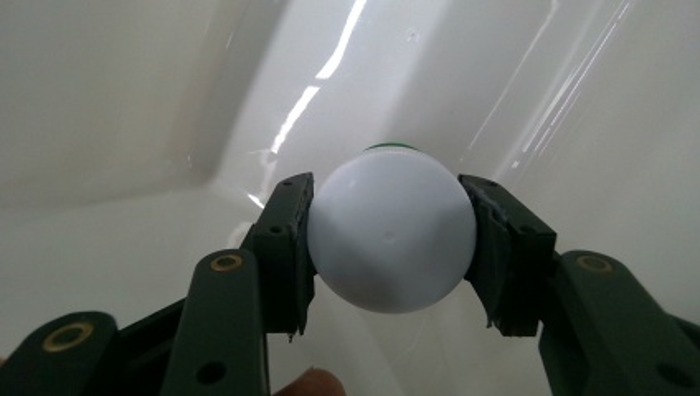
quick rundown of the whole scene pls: Two dark gripper jaws are holding a round white object with a bit of green visible at its far edge. Behind it is a glossy white surface with bright reflections, which looks like the inside of a tub or basin. A fingertip shows at the bottom edge of the frame.
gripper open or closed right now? The jaws are closed on a round white object, held apart by its width.
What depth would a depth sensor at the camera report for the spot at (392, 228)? ~90 millimeters.
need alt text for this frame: Dark two-jaw gripper with a round white object between its jaws, in front of a shiny white surface.
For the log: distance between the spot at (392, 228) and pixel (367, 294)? ~19 millimeters.
